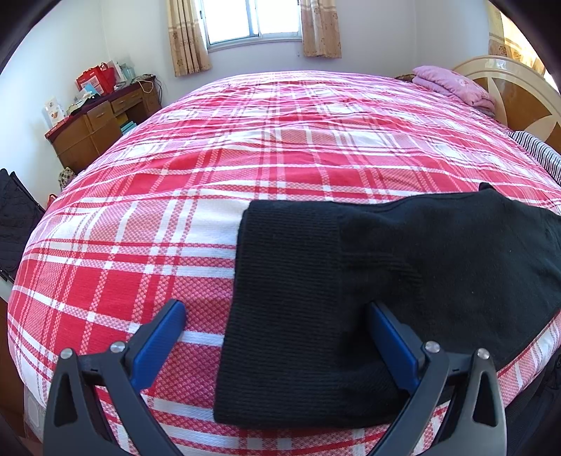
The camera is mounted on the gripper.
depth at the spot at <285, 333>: 0.083 meters
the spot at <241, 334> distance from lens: 0.082 meters
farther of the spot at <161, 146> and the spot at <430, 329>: The spot at <161, 146>
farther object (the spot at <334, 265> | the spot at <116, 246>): The spot at <116, 246>
